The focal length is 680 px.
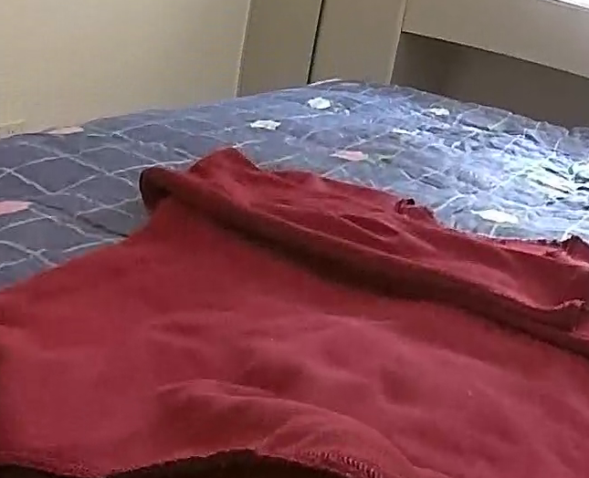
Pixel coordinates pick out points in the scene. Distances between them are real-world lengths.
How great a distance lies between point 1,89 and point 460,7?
4.244ft

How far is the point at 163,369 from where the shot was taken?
1.085 ft

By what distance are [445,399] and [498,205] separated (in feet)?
1.575

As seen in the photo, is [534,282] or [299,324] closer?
[299,324]

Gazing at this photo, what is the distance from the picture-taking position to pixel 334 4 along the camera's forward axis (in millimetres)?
2102

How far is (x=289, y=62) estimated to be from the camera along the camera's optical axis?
7.318 feet

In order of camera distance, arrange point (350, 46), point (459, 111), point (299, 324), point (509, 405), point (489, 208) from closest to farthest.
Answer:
point (509, 405) < point (299, 324) < point (489, 208) < point (459, 111) < point (350, 46)

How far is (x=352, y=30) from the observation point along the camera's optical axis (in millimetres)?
2098

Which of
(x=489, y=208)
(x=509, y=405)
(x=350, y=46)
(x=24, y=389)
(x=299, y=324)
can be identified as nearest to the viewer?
(x=24, y=389)

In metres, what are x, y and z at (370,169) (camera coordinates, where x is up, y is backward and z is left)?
(0.082, -0.789, -0.086)

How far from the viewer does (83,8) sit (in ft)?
5.381

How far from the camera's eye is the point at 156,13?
73.82 inches

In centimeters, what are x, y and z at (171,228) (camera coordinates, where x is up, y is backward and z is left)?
(0.9, -50.6, 9.2)

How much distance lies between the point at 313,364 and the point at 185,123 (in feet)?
2.064

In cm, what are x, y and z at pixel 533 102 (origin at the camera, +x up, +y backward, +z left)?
(45.0, -203.2, -73.6)

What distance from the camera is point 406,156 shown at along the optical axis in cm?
87.6

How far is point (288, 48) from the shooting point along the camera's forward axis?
2221 mm

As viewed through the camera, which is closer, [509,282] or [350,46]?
[509,282]

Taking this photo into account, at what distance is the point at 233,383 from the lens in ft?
1.052

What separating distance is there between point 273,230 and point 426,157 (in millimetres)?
454

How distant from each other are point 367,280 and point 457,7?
5.552 feet

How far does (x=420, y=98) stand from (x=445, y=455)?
1.237 m
